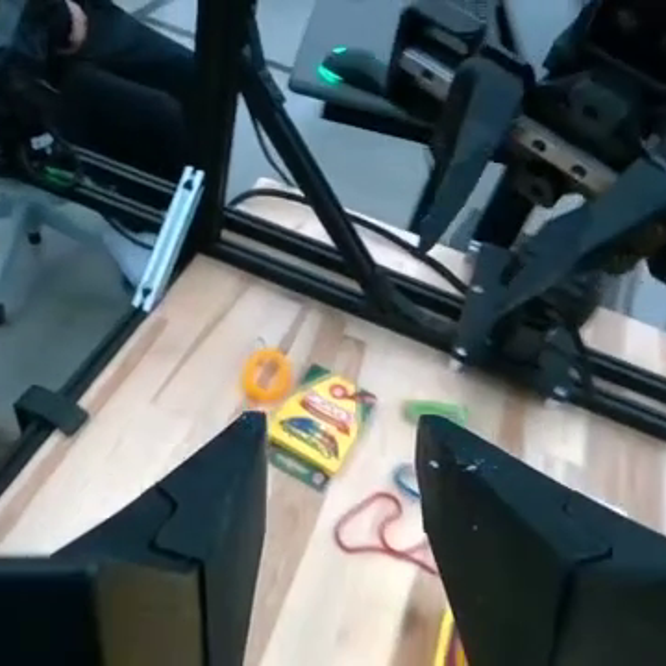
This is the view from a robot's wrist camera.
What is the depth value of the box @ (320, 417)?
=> 0.549 m
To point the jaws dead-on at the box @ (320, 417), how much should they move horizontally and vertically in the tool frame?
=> right 0.020 m, then down 0.207 m
